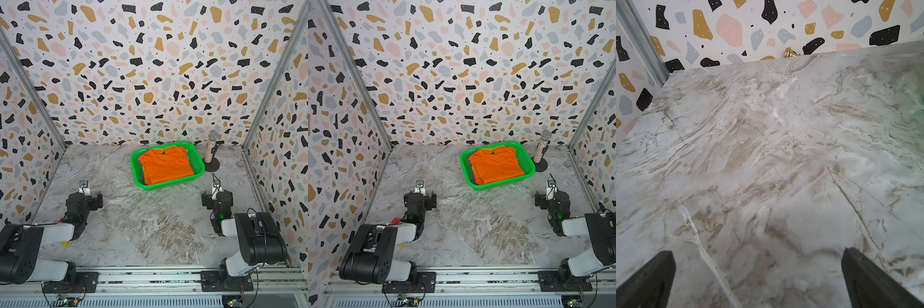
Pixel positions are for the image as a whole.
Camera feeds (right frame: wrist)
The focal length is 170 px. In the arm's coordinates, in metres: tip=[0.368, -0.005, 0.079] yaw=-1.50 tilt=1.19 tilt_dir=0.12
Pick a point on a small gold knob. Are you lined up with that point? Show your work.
Small gold knob: pixel (791, 51)
Going straight down, the gripper lands at: (769, 277)
Gap right in the image ≈ 0.067 m
Gap up in the image ≈ 0.400 m
Image right, in the arm's axes = (cos(yaw), sin(yaw)) = (cos(-1.50), sin(-1.50)) = (0.071, -0.997)
Image up, in the arm's axes = (-sin(yaw), cos(yaw)) = (0.997, 0.071)
Move = gap right · image right + gap up · image up = 0.067 · (0.071, -0.997) + 0.400 · (0.997, 0.071) = (0.404, -0.038) m
New position = tip + move = (0.368, -0.005) + (0.404, -0.038) = (0.772, -0.043) m
Length of the move = √(0.404² + (-0.038)²) = 0.406 m
Lined up (within 0.02 m)? 0.406 ≥ 0.02, so no
